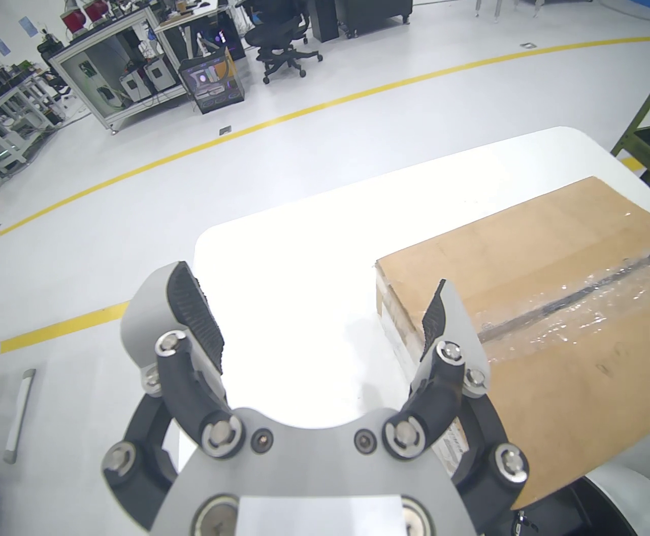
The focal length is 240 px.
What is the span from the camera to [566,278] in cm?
22.7

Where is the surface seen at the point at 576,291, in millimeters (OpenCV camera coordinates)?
(252, 21, 218)

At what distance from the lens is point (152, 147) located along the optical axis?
2268 millimetres

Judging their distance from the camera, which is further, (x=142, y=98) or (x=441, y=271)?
(x=142, y=98)

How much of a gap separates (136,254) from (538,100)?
2995 mm

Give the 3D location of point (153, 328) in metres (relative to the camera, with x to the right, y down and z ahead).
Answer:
(-0.058, 0.021, 0.085)

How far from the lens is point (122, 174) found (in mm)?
2126

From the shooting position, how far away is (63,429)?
3.385 ft

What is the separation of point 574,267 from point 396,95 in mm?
2240

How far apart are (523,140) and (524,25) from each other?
3.515m

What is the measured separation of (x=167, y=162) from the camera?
2.063 meters

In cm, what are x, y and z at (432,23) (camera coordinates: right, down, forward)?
(138.5, -293.8, 264.1)

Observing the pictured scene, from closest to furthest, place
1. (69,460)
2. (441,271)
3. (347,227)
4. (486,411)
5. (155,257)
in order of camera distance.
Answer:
1. (486,411)
2. (441,271)
3. (347,227)
4. (69,460)
5. (155,257)

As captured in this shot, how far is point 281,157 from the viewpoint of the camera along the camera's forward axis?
1.770 m

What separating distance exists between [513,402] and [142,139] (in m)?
3.286

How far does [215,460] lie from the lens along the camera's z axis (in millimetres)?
59

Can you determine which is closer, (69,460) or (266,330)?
(266,330)

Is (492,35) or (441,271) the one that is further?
(492,35)

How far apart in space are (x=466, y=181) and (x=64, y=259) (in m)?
2.491

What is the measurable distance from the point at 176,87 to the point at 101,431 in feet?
10.281

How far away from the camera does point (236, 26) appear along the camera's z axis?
305.7cm

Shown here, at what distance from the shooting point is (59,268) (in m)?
1.648

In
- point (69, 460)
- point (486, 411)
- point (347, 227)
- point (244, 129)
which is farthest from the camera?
point (244, 129)
